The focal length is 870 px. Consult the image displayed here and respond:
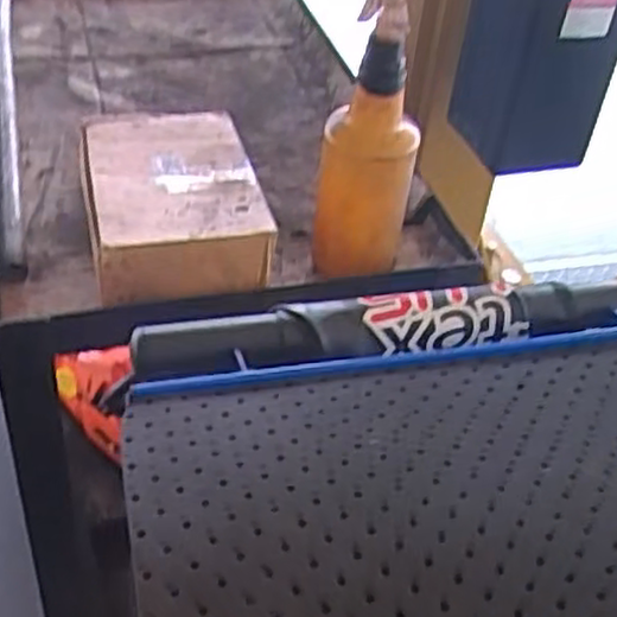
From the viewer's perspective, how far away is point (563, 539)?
455 mm

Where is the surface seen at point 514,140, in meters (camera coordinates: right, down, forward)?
(0.318, -0.259, 1.338)

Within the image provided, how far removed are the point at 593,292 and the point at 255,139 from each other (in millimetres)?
531

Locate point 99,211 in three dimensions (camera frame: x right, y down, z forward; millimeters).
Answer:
(-189, -87, 784)

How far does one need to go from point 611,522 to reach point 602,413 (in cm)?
8.8

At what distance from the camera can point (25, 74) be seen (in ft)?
3.80

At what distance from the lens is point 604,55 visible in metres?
1.24

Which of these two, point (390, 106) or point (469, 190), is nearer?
point (390, 106)

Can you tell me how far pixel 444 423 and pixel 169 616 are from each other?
19.6cm

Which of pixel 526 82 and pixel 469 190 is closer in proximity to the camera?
pixel 526 82

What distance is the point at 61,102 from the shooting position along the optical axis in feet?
3.55

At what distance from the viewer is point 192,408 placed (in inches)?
20.39

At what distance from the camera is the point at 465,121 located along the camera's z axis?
1.42 meters

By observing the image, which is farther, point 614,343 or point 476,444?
point 614,343

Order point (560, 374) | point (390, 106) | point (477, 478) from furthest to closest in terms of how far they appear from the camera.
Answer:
point (390, 106), point (560, 374), point (477, 478)

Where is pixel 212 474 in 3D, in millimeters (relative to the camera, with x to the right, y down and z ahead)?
(-51, 88, 469)

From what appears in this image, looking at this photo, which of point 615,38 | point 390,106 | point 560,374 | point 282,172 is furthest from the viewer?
point 615,38

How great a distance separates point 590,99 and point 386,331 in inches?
32.31

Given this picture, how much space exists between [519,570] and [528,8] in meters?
1.00

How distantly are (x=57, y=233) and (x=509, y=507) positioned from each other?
1.956 feet

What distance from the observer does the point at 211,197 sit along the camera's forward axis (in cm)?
81.2

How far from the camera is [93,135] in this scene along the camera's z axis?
0.89 m

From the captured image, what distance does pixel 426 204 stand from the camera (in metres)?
0.94
